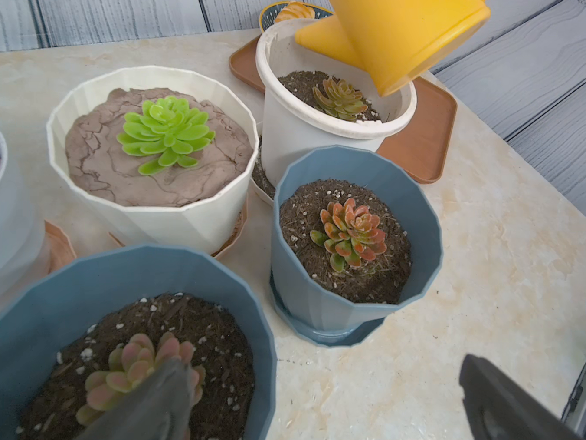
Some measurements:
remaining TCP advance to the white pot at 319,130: 191 millimetres
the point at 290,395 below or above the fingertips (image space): below
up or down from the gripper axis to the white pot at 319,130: up
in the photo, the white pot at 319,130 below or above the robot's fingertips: above
